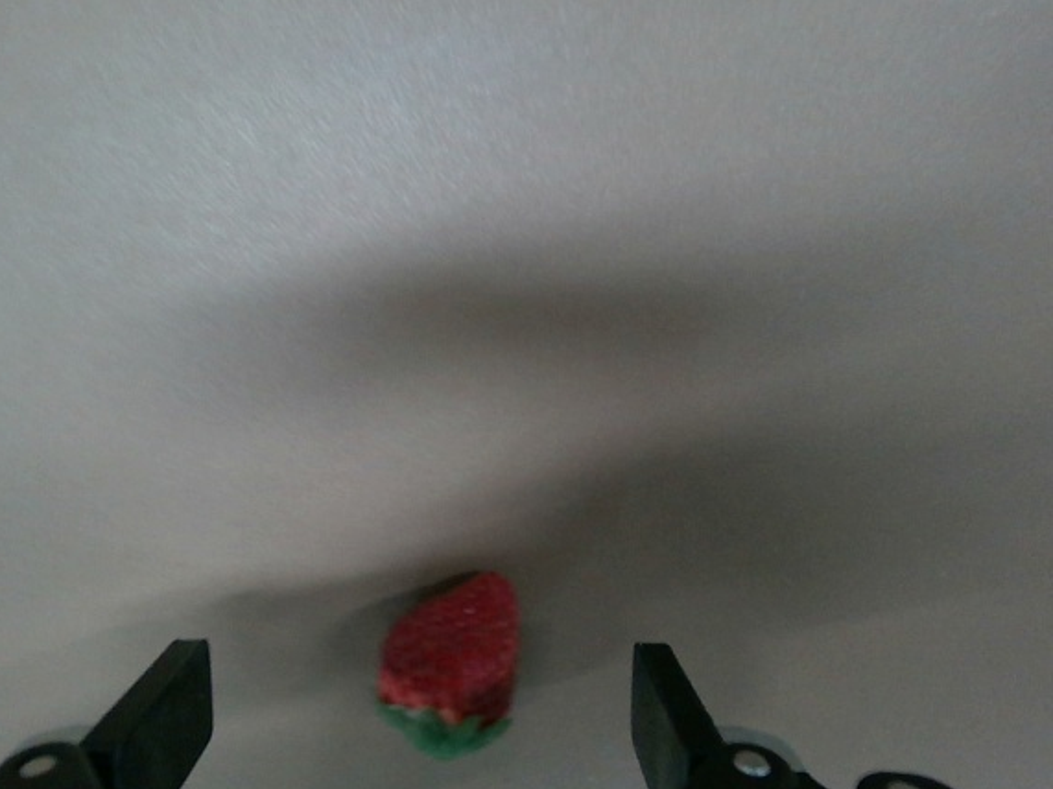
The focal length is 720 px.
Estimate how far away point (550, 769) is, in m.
0.176
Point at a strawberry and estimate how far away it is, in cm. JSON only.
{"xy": [449, 655], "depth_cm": 15.0}
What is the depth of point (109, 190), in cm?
14.8
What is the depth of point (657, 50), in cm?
14.2
